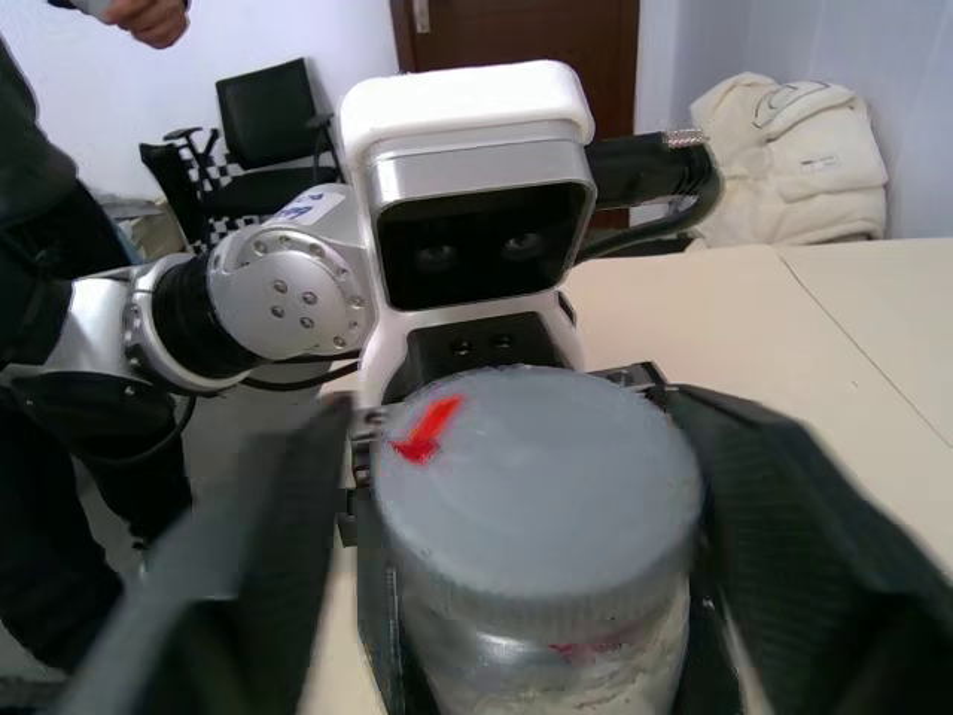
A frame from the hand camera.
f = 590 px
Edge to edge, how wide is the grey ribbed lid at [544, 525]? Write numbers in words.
four centimetres
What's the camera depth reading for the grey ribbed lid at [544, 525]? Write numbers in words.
seven centimetres
